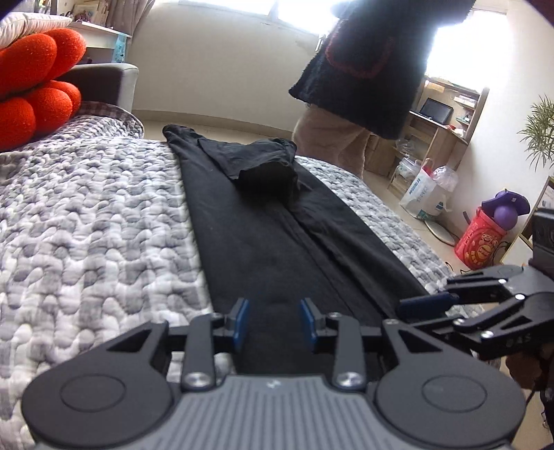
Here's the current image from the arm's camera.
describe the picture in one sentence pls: A black gripper is in front of a dark garment spread out on a grey and white quilted cover, with orange-red cushions on the left and a person holding up dark clothing in the background.
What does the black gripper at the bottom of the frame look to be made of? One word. Plastic
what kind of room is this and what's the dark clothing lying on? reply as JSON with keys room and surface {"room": "bedroom", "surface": "bed with a patterned quilted cover"}
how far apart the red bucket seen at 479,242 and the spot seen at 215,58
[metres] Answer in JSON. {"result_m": 2.39}
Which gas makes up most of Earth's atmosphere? Nitrogen
